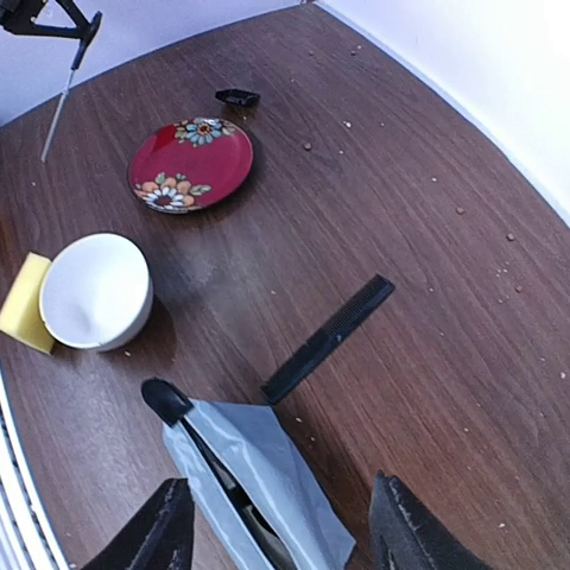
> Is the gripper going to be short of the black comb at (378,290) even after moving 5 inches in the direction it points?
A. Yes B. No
A. Yes
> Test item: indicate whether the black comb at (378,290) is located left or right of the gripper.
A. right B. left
A. right
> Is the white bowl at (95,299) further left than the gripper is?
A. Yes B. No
A. Yes
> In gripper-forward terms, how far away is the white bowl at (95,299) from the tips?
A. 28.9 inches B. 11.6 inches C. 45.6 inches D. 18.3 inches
B. 11.6 inches
